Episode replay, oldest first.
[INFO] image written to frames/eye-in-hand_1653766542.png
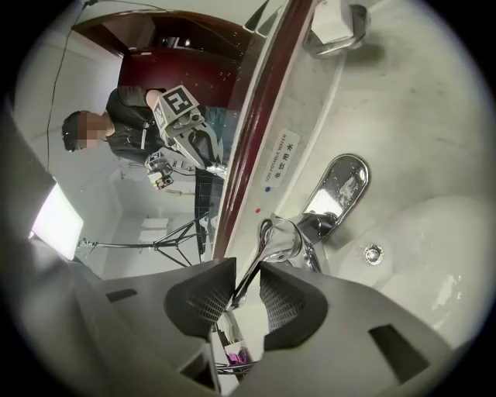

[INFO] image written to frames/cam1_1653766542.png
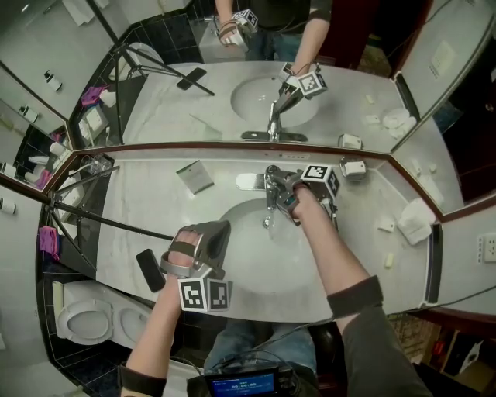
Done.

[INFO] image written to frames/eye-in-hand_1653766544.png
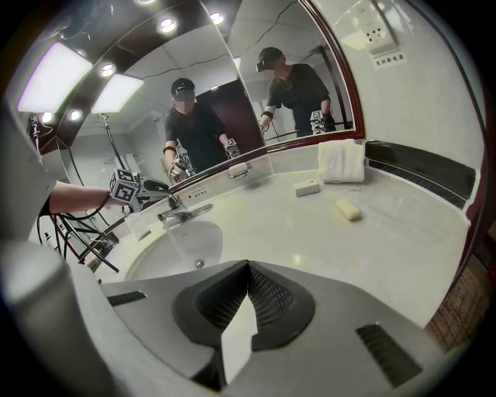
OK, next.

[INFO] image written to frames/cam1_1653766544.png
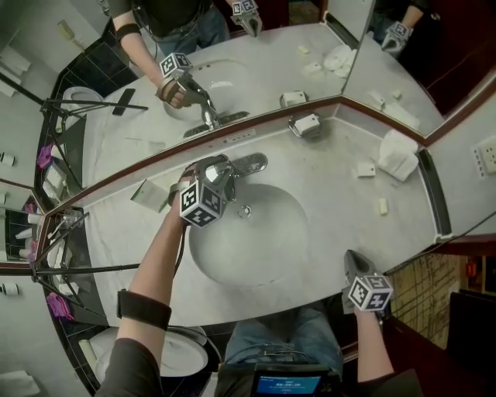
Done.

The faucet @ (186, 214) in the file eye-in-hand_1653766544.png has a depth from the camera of 461 mm.
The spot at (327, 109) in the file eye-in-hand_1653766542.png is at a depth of 147 mm.
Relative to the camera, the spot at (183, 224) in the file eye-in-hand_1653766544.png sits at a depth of 431 mm.
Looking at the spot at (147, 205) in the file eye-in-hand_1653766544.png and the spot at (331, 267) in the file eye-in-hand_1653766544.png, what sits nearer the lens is the spot at (331, 267) in the file eye-in-hand_1653766544.png.
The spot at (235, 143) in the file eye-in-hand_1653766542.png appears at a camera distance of 145 mm.
